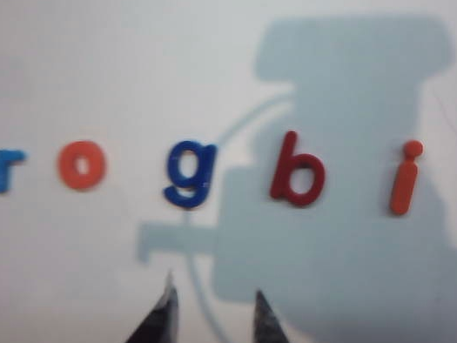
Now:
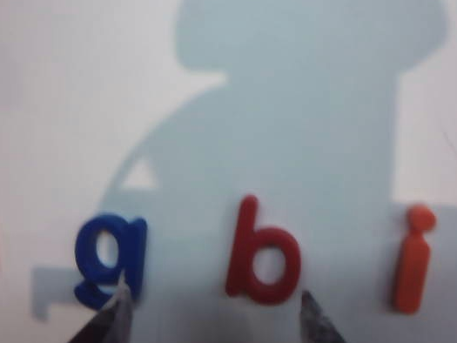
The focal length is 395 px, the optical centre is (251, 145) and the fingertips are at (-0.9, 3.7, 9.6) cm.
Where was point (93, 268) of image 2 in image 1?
[178, 177]
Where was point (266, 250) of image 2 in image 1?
[301, 170]
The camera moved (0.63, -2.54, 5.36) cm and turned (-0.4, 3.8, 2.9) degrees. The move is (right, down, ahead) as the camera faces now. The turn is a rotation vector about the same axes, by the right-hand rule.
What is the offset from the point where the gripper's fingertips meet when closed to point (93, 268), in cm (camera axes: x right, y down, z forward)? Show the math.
In image 1: (178, 177)
Lens distortion: small
With the camera's turn undone = (178, 177) rotated by (0.4, -3.8, -2.9) degrees = (152, 179)
Parallax in y = 179 - 268 = -89 px
Pixels from centre = 179 - 145 = 34 px
Depth = (focal length · move down - pixels from centre · move ahead) / parallax = (395 · (-2.54) - 34 · 5.36) / (-89) = (-1003.3 - 182.24) / (-89) = -1185.54 / (-89) = 13.3 cm
Right of the camera = (x - centre x) · depth / focal length = (93 - 251) · 13.3 / 395 = -5.3 cm
Down from the camera = (y - centre y) · depth / focal length = (268 - 145) · 13.3 / 395 = 4.1 cm
Offset = (right, down, depth) - fingertips = (-5.3, 4.1, 13.3) - (-0.9, 3.7, 9.6) = (-4.4, 0.4, 3.7) cm
Between the fingers? no
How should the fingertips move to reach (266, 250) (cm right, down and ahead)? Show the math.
In image 1: (301, 170)
Lens distortion: small
With the camera's turn undone = (301, 170) rotated by (0.4, -3.8, -2.9) degrees = (276, 165)
Parallax in y = 165 - 250 = -85 px
Pixels from centre = 165 - 145 = 20 px
Depth = (focal length · move down - pixels from centre · move ahead) / parallax = (395 · (-2.54) - 20 · 5.36) / (-85) = (-1003.3 - 107.2) / (-85) = -1110.5 / (-85) = 13.1 cm
Right of the camera = (x - centre x) · depth / focal length = (266 - 251) · 13.1 / 395 = 0.5 cm
Down from the camera = (y - centre y) · depth / focal length = (250 - 145) · 13.1 / 395 = 3.5 cm
Offset = (right, down, depth) - fingertips = (0.5, 3.5, 13.1) - (-0.9, 3.7, 9.6) = (1.4, -0.2, 3.5) cm
Between the fingers? no
